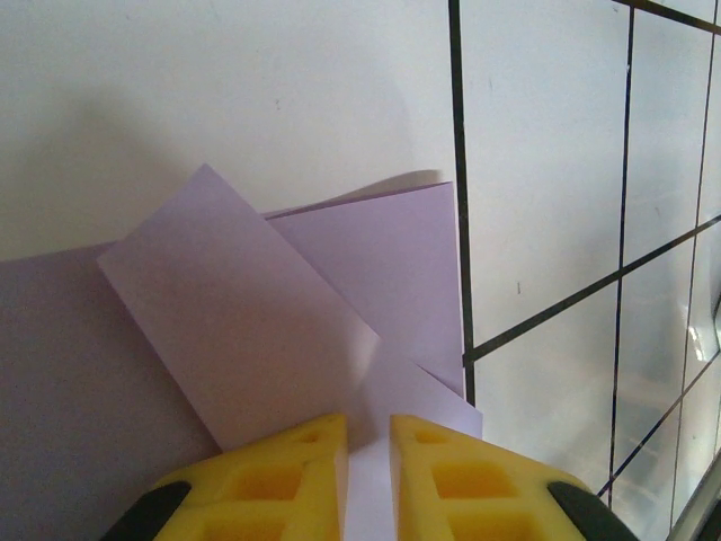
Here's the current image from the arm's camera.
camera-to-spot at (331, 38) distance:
8.1 centimetres
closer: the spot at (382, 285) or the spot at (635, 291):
The spot at (382, 285)
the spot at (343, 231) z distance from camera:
8.9 centimetres
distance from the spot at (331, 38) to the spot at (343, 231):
3.6 centimetres
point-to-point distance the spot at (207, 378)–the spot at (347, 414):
3.3 centimetres
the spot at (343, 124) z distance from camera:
8.6 centimetres
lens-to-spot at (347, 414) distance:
9.5 centimetres
